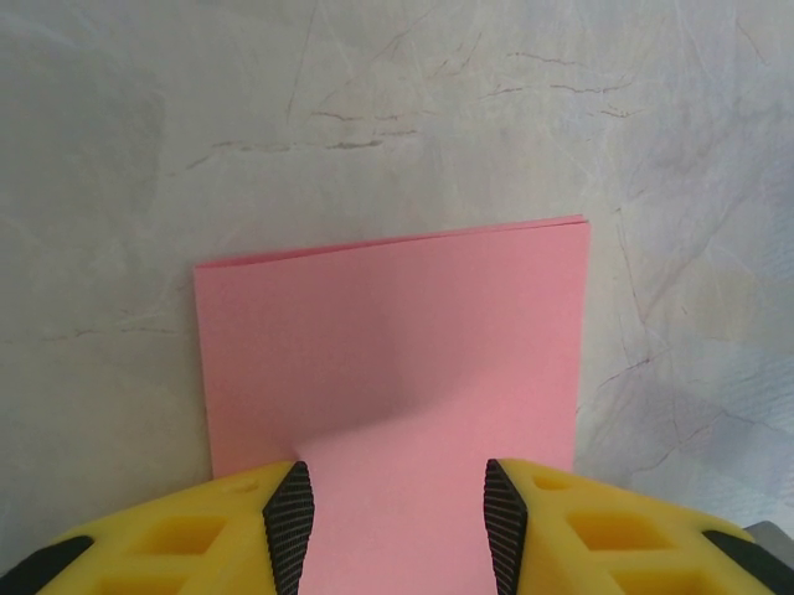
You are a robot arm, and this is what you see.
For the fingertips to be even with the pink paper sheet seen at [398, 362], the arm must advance 1.6 cm.
